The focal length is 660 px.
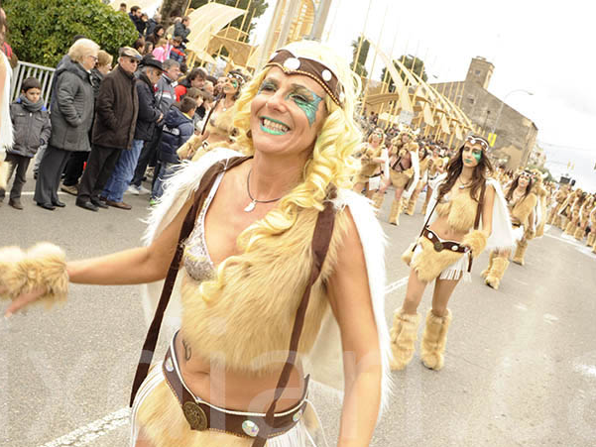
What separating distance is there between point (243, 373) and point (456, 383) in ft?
15.0

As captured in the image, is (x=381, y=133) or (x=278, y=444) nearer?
(x=278, y=444)

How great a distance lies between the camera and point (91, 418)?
384 cm

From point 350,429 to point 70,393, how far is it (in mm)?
2784

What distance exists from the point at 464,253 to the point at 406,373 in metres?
1.21

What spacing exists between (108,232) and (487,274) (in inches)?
267

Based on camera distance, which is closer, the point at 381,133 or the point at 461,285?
the point at 461,285

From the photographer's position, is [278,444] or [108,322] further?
[108,322]

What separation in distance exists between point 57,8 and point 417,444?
10.9 m

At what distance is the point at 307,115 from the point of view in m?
1.90

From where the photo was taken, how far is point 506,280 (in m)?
12.8

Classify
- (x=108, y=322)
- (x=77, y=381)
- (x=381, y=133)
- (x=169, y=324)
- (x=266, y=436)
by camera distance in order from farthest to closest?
(x=381, y=133) → (x=108, y=322) → (x=77, y=381) → (x=169, y=324) → (x=266, y=436)

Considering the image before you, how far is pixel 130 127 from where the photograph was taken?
8939 mm

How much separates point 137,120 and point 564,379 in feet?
21.5

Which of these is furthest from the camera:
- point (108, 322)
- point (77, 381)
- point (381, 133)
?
point (381, 133)

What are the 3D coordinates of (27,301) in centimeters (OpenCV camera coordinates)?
(-79, 23, 194)

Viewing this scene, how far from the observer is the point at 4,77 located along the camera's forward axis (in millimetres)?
4328

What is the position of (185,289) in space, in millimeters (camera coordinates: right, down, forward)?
(-343, 203, 2024)

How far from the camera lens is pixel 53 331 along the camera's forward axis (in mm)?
4781

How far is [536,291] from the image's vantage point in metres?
12.4

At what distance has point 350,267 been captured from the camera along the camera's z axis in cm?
184

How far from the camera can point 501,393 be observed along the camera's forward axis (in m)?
6.06

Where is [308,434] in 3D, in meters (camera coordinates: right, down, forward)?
(0.04, 0.68, 2.13)
